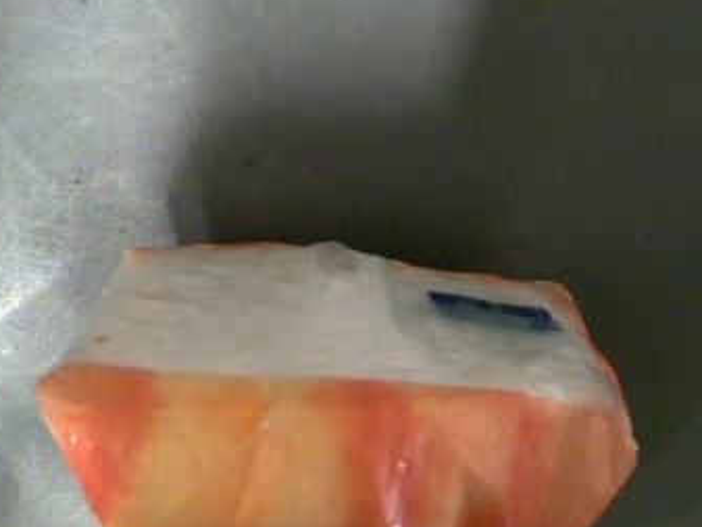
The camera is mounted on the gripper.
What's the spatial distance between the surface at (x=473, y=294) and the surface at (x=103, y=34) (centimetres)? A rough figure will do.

About 5 cm.

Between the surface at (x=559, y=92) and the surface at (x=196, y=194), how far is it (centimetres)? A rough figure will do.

They're about 4 cm apart.

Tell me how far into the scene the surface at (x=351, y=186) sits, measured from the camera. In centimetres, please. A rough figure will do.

7 cm.

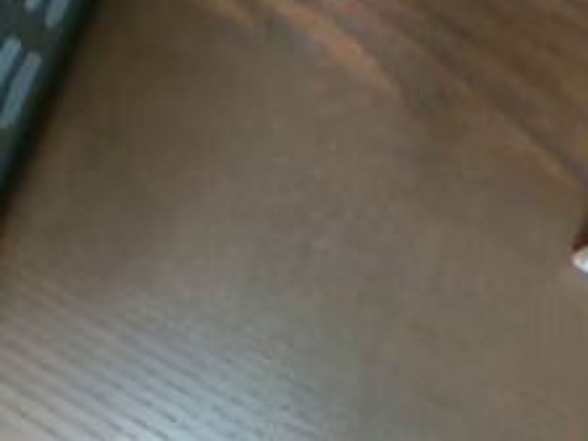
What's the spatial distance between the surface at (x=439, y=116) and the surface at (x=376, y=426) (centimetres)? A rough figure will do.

About 12 cm.

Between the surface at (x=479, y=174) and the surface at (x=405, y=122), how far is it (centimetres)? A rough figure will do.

They're about 3 cm apart.

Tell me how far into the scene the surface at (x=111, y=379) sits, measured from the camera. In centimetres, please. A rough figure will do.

33 cm.

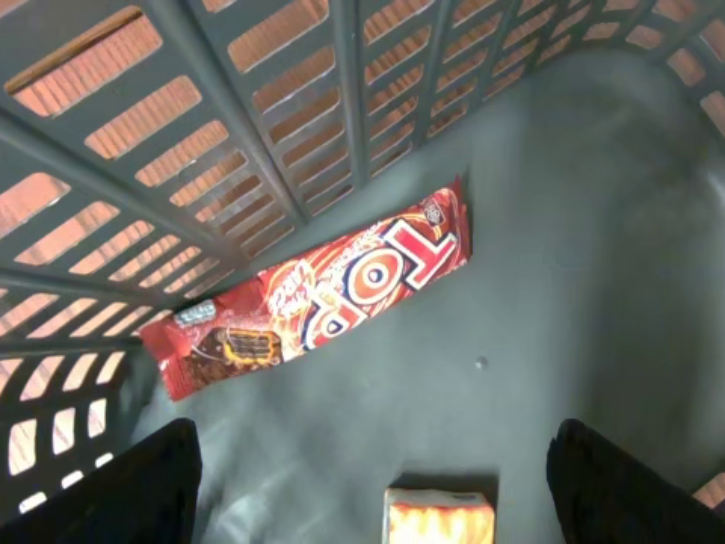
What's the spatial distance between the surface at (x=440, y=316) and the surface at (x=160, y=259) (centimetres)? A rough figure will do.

About 15 cm.

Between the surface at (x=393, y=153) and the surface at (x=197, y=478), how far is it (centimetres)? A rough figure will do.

They're about 18 cm apart.

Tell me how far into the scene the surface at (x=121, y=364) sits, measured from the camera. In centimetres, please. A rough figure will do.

25 cm.

